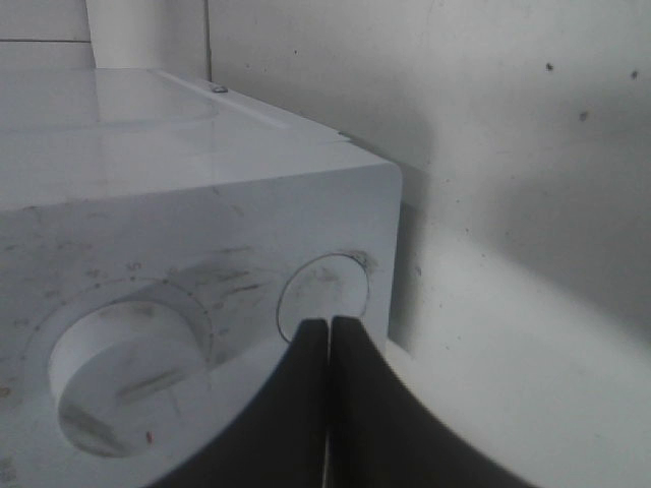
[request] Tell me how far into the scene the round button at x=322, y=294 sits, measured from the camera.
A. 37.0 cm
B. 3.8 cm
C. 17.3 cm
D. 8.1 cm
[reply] C
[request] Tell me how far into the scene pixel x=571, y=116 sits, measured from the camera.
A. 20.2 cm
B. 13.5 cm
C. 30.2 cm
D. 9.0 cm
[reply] B
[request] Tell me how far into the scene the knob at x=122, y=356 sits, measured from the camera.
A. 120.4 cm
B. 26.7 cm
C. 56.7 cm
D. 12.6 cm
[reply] D
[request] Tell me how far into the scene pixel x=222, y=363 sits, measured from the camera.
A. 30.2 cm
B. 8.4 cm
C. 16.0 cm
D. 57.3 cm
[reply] C
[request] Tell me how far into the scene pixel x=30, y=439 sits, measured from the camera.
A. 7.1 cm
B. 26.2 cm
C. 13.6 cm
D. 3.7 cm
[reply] C
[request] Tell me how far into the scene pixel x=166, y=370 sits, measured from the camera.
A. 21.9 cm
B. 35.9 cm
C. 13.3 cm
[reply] C
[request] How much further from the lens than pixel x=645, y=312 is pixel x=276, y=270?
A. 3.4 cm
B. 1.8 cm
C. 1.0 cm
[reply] A
